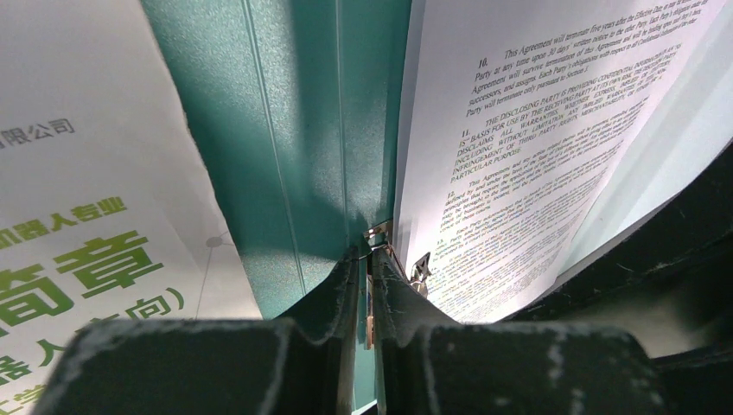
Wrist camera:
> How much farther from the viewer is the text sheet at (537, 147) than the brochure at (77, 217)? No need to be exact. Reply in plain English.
Depth difference is 0.09 m.
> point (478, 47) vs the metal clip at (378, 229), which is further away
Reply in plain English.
That would be the metal clip at (378, 229).
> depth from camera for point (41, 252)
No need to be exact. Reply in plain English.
0.08 m or so.
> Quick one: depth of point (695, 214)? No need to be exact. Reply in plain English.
Approximately 0.09 m.
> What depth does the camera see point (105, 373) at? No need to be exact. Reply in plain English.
About 0.03 m from the camera.
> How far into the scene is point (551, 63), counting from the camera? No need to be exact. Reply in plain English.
That's 0.14 m.
